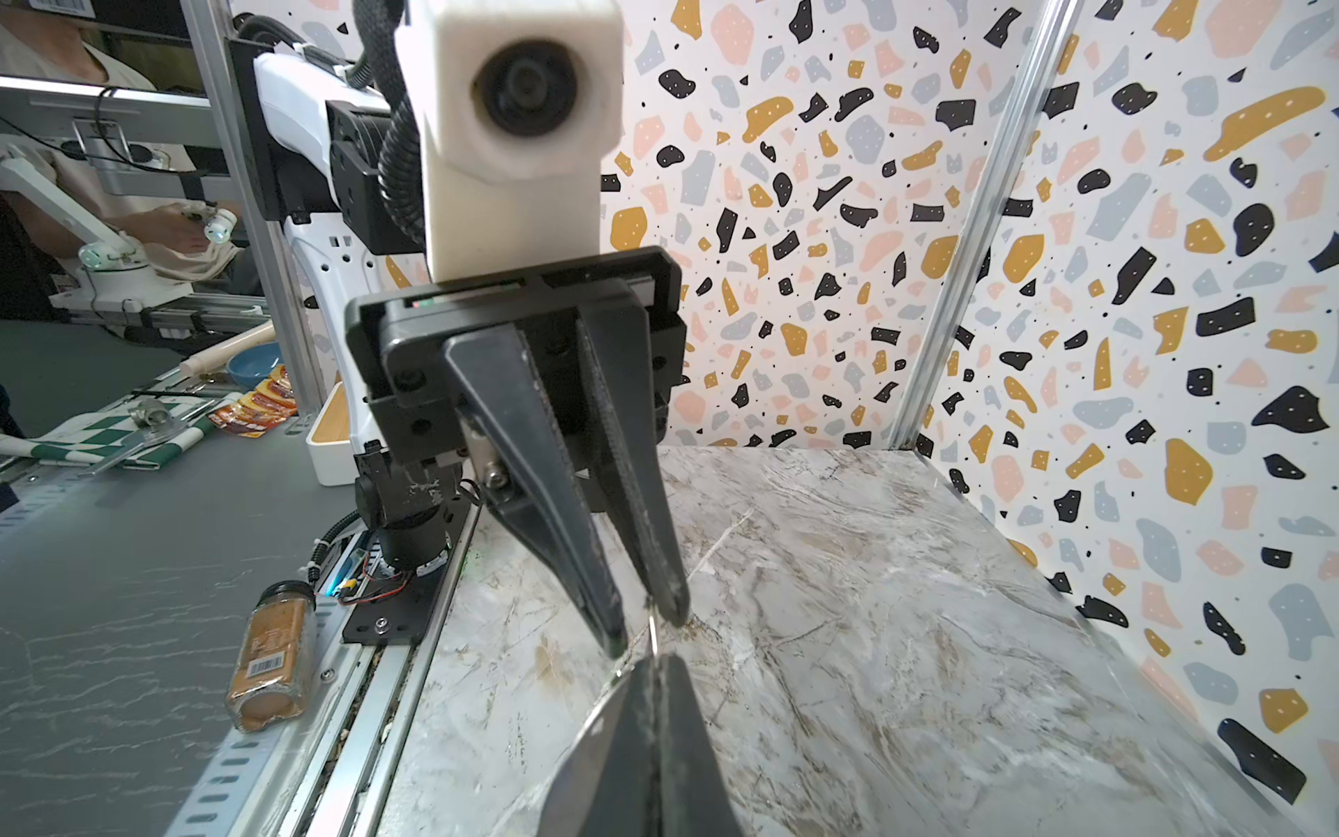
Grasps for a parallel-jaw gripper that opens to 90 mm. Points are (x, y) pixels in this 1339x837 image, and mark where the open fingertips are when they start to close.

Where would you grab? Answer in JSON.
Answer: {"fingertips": [[217, 676], [345, 638]]}

